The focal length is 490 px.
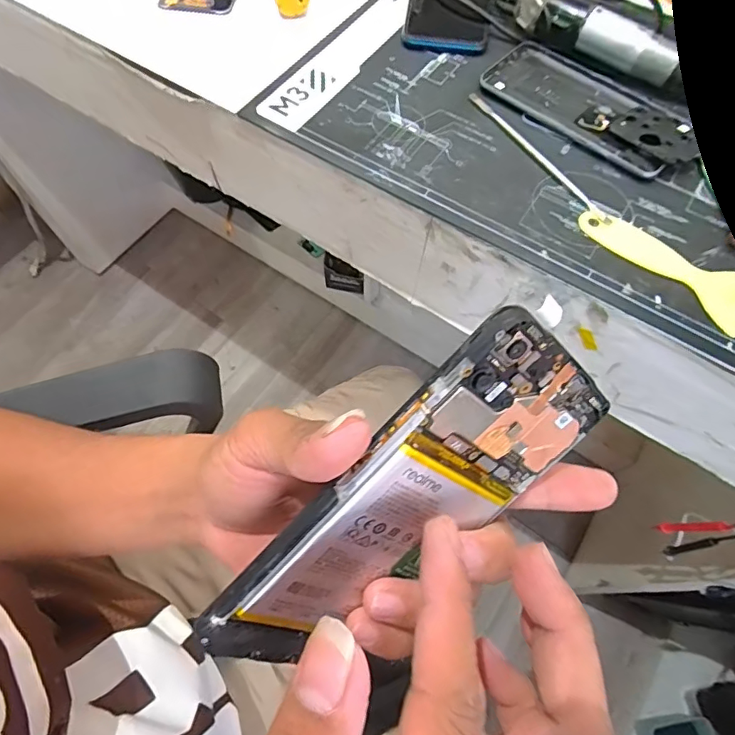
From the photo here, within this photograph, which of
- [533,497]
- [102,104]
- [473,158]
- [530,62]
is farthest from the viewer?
[102,104]

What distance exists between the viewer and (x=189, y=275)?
1264 mm

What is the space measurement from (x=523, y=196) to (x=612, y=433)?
739 millimetres

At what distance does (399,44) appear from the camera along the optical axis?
0.441 m

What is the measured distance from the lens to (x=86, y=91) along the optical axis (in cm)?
51.8

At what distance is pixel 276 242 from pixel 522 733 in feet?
3.872

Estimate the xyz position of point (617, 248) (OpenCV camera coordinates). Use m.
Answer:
(0.175, -0.084, 0.344)

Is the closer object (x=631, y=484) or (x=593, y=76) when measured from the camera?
(x=593, y=76)

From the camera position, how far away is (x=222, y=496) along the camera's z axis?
0.659ft

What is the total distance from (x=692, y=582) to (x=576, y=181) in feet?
1.573

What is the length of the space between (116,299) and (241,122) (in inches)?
39.30

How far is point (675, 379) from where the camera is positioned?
13.44 inches

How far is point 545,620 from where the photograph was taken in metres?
0.152

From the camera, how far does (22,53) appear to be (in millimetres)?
533

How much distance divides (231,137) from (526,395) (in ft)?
1.263

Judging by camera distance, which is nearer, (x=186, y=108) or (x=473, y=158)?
(x=473, y=158)

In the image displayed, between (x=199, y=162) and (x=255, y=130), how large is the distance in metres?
0.124

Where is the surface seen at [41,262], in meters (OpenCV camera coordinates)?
(-0.831, -0.268, 1.253)

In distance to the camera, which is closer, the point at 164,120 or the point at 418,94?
the point at 418,94

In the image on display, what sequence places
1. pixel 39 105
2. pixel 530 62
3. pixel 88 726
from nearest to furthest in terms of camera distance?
pixel 88 726 < pixel 530 62 < pixel 39 105

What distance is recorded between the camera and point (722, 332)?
31.3cm

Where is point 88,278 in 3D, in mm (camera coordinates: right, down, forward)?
(-713, -229, 1257)

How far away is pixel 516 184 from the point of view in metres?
0.369
